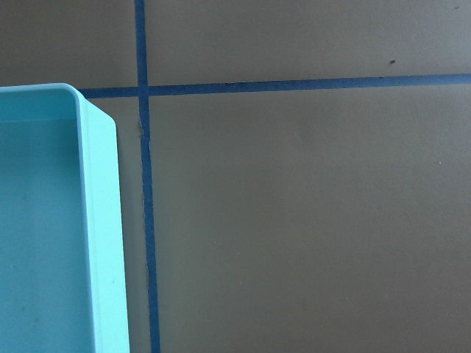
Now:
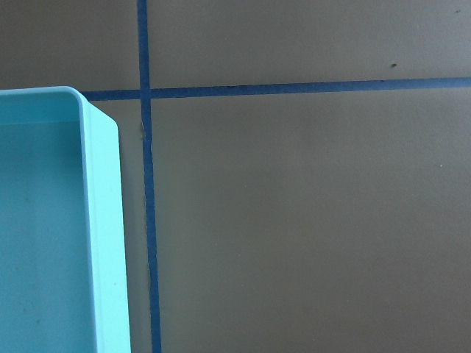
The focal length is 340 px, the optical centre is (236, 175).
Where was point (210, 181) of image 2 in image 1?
[208, 178]
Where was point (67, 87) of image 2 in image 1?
[64, 84]
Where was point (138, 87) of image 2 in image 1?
[136, 85]
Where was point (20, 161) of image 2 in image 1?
[18, 159]
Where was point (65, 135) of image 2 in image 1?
[63, 133]
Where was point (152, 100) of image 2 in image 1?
[150, 97]
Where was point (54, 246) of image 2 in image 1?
[52, 245]
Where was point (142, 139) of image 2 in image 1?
[140, 137]
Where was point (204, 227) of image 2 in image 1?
[202, 225]
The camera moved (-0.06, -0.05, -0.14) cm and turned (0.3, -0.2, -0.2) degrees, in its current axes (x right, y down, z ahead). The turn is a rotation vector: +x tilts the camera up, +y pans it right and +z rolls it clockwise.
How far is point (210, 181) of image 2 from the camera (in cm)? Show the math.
Same point in image 1: (208, 178)
Lens distortion: small
Corrected for the turn = (208, 178) rotated by (-0.3, 0.2, 0.2) degrees = (209, 180)
Shift in x = 209 - 210 = -1 px, too small to triangulate
Depth ≈ 36.3 cm
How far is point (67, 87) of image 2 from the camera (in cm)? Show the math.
Same point in image 1: (64, 84)
Lens distortion: small
Corrected for the turn = (64, 84) rotated by (-0.3, 0.2, 0.2) degrees = (66, 85)
Shift in y = 85 - 87 = -2 px, too small to triangulate
Depth ≈ 24.8 cm
